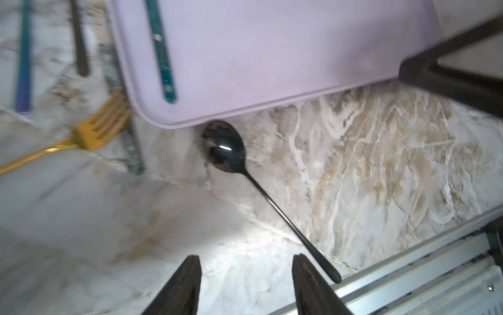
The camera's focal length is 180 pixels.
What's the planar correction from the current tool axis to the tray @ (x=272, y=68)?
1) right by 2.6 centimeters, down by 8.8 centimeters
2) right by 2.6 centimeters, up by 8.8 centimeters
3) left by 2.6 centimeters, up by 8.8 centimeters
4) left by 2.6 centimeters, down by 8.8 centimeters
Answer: 2
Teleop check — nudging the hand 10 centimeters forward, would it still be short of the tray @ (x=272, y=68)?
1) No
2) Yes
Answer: 2
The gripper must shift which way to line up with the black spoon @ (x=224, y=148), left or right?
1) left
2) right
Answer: 1
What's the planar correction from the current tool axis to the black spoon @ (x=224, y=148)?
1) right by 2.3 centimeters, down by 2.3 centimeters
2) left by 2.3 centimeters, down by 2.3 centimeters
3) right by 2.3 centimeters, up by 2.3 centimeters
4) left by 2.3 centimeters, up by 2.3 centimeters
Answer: 4
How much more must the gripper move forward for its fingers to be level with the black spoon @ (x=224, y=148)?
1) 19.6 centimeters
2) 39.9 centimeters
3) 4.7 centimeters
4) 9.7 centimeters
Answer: 4
